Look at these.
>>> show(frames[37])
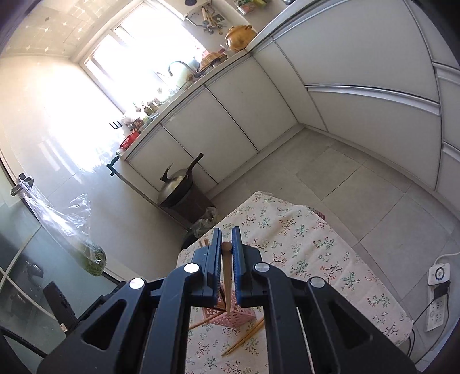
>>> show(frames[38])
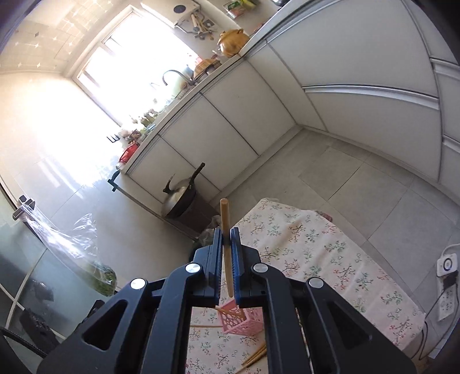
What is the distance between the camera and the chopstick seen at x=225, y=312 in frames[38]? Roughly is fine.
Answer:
343 millimetres
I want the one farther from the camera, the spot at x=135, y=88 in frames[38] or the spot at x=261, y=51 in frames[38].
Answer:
The spot at x=135, y=88 in frames[38]
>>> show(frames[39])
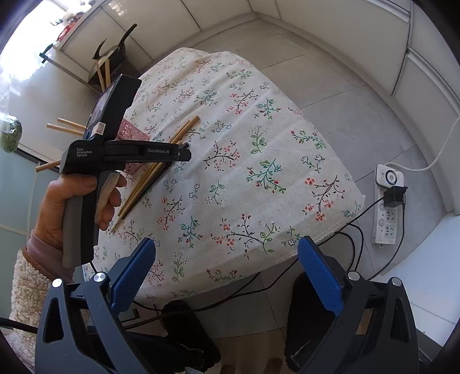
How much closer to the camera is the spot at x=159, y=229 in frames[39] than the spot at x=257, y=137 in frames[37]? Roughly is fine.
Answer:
1010 millimetres
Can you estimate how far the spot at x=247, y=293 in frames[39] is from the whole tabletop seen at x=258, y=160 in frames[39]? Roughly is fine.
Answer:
378 millimetres
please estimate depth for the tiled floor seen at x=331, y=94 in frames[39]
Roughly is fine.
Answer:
492 millimetres
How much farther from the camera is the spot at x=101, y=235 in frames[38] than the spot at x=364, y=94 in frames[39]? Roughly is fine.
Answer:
234 millimetres
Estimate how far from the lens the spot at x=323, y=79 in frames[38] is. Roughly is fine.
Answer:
574 millimetres
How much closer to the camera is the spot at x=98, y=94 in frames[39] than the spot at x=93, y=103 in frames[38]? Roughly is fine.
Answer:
548 millimetres
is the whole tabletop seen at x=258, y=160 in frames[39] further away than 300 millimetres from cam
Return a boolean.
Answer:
False
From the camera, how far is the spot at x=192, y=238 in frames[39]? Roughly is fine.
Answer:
239 millimetres
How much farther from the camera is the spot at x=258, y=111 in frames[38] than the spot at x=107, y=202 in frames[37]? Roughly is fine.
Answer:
354 millimetres
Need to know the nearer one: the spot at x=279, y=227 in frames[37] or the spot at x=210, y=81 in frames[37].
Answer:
The spot at x=279, y=227 in frames[37]
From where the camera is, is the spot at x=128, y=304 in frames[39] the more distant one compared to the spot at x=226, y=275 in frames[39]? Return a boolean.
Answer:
False
